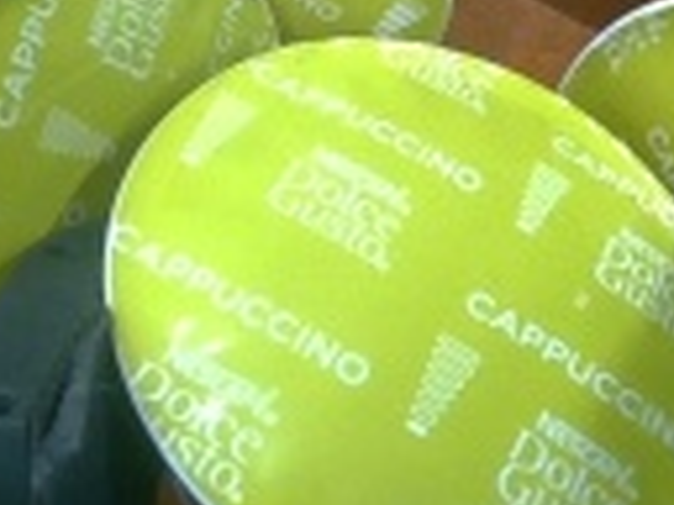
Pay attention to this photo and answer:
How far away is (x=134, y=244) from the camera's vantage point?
0.08 m

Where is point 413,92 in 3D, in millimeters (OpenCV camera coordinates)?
(6, -12, 88)

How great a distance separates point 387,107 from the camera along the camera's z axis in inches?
3.41

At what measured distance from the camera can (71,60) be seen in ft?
0.30

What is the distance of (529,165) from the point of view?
87 mm

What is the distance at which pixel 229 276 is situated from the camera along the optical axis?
0.262 feet

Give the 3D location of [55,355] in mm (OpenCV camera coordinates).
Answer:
(-18, 6, 73)

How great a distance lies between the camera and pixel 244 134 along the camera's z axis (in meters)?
0.08

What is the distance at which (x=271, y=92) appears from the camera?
0.09m

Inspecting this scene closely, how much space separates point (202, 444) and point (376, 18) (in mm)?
56

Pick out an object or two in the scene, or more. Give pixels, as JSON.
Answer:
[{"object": "green-lidded cappuccino capsule", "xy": [423, 323]}]

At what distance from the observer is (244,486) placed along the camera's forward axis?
0.07 metres
